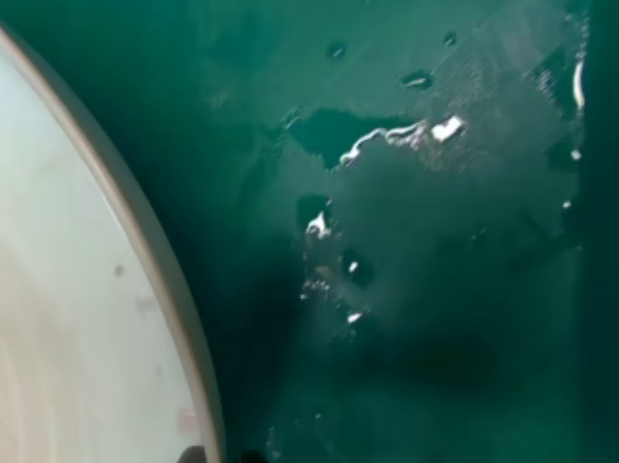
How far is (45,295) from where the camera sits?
0.112 m

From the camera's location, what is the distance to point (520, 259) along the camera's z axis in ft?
0.400

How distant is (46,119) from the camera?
102mm

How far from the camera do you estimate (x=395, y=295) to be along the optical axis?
126 mm

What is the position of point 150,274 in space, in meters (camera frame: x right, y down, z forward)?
(-0.028, 0.008, 0.106)

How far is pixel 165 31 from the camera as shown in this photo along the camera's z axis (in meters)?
0.133

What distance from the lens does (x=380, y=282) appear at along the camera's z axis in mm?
126

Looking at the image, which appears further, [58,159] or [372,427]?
[372,427]

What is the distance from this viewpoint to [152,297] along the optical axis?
0.348 feet

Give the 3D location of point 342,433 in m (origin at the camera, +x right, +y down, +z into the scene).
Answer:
(0.006, 0.041, 0.128)

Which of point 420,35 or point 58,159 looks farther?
point 420,35

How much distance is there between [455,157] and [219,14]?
5.7 centimetres

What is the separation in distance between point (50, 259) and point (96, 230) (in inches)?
0.48

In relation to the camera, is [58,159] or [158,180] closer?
[58,159]

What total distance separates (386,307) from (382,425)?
2.4 cm

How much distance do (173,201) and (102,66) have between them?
0.035m

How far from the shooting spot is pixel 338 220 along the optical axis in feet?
0.419

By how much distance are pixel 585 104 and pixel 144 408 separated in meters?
0.097

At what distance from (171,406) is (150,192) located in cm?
4.8

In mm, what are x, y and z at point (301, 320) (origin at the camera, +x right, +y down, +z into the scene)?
(-2, 18, 129)

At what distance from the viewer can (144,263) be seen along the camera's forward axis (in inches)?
4.15
